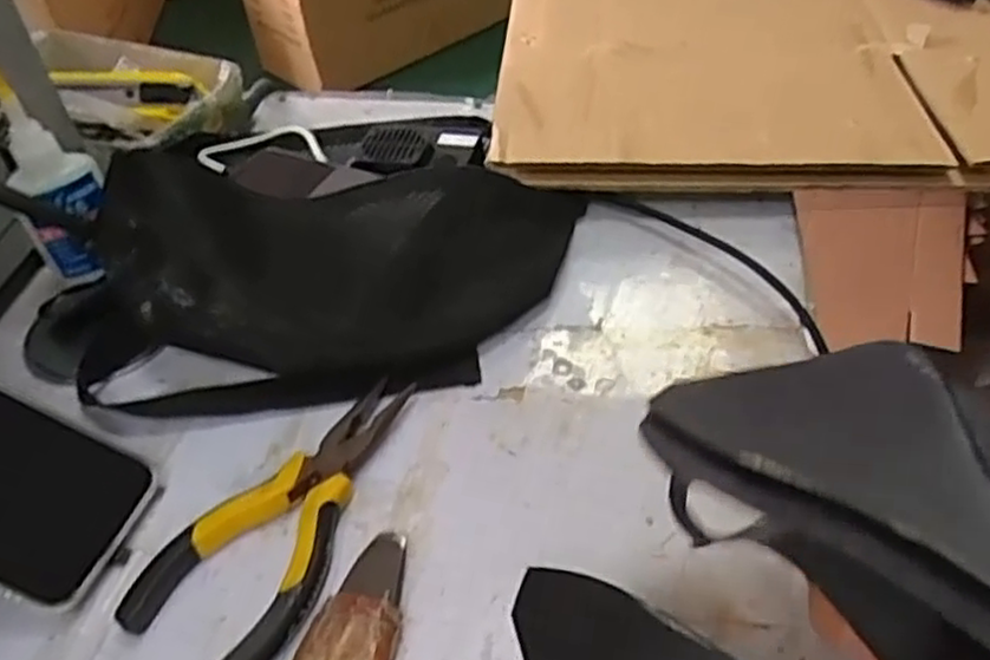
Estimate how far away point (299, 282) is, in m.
0.403
